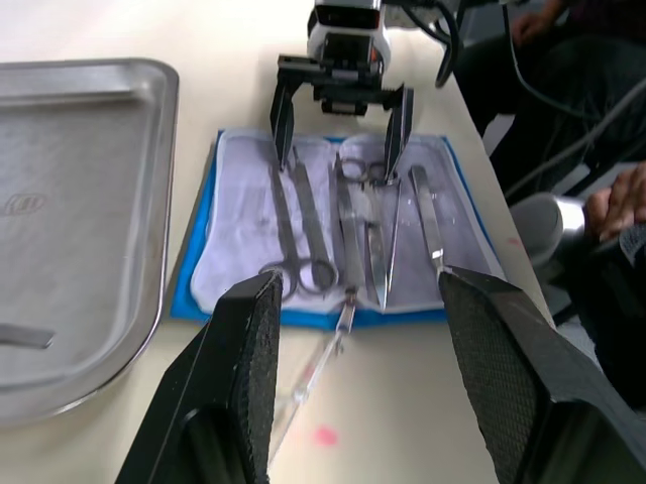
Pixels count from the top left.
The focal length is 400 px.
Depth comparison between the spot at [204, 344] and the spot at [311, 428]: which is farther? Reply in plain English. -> Of the pair the spot at [204, 344] and the spot at [311, 428], the one farther out is the spot at [311, 428].
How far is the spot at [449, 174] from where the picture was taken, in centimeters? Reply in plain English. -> The distance between the camera and the spot at [449, 174] comes out to 28.4 centimetres.
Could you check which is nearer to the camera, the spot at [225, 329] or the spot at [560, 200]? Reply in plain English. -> Between the spot at [560, 200] and the spot at [225, 329], the nearer to the camera turns out to be the spot at [225, 329].
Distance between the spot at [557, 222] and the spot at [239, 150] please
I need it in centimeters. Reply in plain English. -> The estimated distance from the spot at [239, 150] to the spot at [557, 222] is 34.8 centimetres.
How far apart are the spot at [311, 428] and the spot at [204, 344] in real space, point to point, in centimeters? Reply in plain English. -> The actual distance between the spot at [311, 428] and the spot at [204, 344] is close to 12.7 centimetres.
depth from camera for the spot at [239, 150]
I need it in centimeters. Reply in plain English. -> The depth of the spot at [239, 150] is 29.1 centimetres.
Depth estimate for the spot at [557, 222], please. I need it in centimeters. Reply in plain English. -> From the look of it, the spot at [557, 222] is 42.9 centimetres from the camera.
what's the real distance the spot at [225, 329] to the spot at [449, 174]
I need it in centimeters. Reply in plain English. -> The distance separating the spot at [225, 329] and the spot at [449, 174] is roughly 24.7 centimetres.
